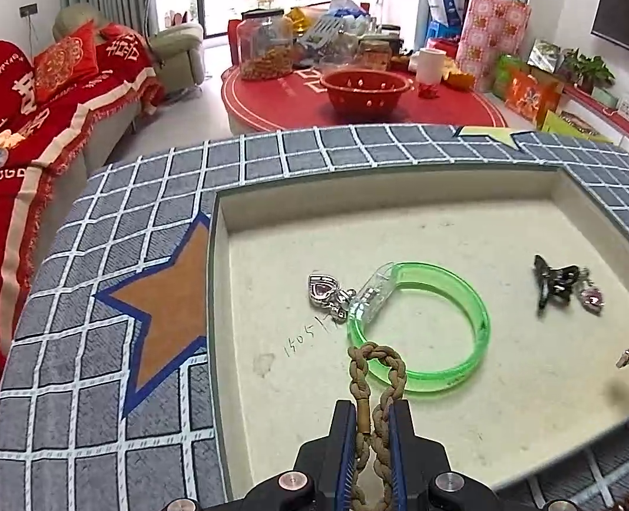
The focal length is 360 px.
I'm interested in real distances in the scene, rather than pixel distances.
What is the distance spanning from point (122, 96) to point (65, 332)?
1622 mm

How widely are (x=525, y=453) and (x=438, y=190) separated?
19.8 centimetres

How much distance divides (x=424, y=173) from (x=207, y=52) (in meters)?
4.258

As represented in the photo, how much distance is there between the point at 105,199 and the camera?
1.065 ft

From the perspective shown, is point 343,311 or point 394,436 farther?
point 343,311

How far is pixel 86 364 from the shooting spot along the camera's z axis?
0.618ft

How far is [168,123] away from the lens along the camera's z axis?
195.0 centimetres

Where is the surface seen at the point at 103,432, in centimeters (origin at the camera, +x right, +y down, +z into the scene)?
(-12.0, 8.8, 15.7)

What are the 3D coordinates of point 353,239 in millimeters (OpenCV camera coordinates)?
(26, -11, 244)

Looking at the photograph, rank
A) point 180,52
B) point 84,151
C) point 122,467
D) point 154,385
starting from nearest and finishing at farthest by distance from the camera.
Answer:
1. point 122,467
2. point 154,385
3. point 84,151
4. point 180,52

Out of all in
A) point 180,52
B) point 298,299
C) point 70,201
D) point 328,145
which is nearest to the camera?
point 298,299

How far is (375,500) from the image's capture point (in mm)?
121

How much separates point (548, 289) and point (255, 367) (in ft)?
0.586

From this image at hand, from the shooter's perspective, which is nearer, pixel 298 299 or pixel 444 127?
pixel 298 299

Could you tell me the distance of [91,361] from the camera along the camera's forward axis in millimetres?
190

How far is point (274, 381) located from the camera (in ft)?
0.566

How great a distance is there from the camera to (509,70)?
196.8cm

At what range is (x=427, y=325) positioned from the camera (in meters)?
0.189

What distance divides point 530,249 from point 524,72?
2380mm

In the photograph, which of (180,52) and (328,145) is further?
(180,52)

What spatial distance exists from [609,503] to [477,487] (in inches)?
5.40

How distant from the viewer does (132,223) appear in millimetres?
288

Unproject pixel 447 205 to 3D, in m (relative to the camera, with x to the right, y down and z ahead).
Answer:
(0.102, -0.042, 0.271)
